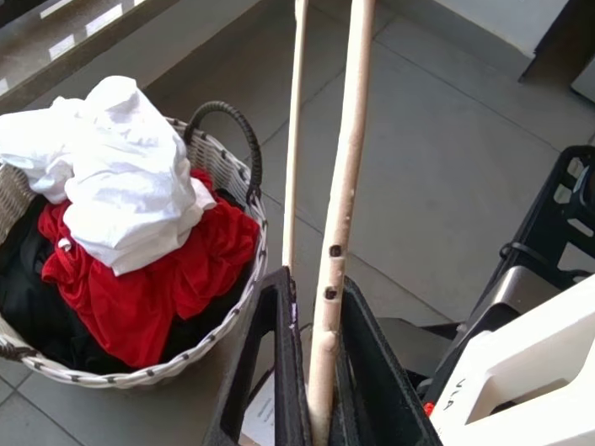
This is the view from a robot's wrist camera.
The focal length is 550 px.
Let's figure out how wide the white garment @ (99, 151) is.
About 151 millimetres.
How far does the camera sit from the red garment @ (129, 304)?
About 676 millimetres.
